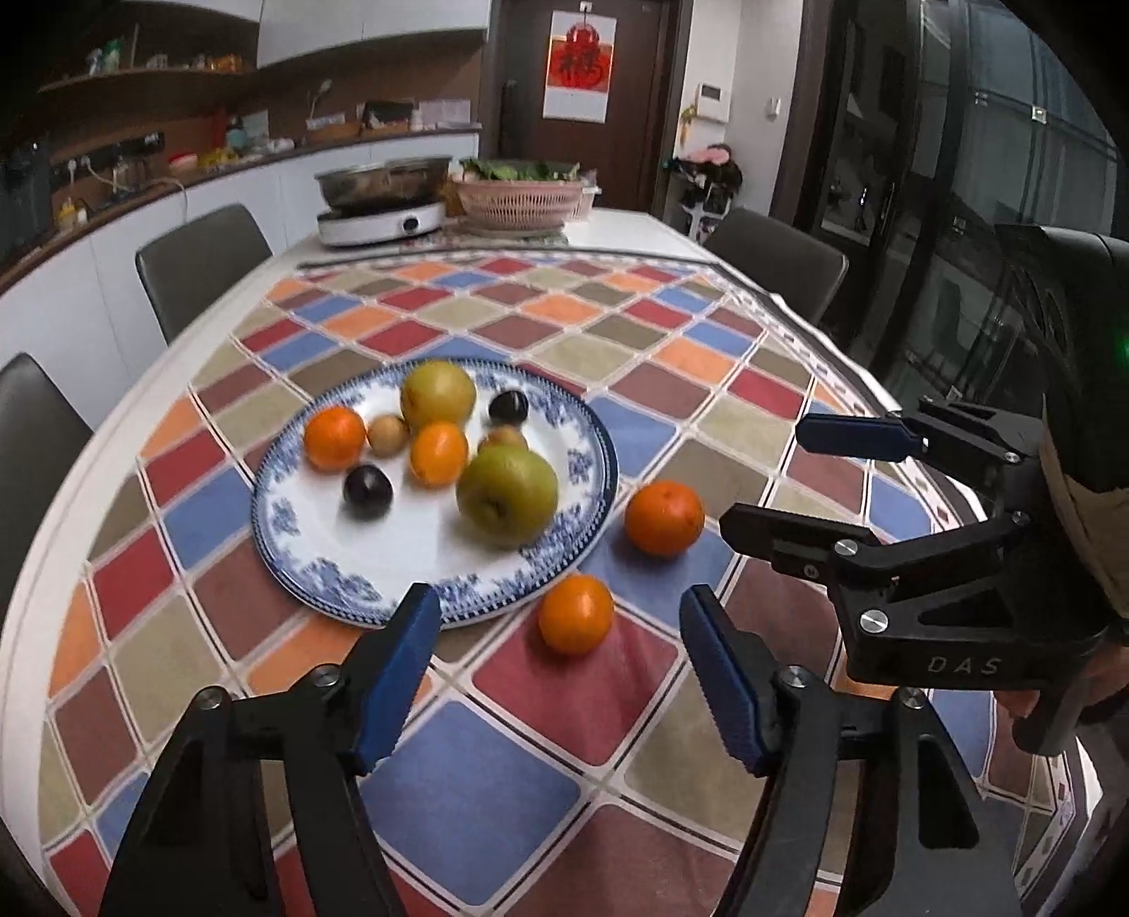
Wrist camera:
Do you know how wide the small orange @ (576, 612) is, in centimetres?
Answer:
I'd put it at 3.5 centimetres.
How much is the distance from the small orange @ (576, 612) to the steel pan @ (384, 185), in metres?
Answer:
About 0.721 metres.
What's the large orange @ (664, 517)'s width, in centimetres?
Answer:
Around 3.9 centimetres, I'd say.
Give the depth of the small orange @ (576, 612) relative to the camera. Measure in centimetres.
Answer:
It's about 16.7 centimetres away.
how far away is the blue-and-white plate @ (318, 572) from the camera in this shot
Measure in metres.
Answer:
Maybe 0.183 metres.
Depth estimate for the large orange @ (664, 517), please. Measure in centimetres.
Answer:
The camera is 20.3 centimetres from the large orange @ (664, 517).
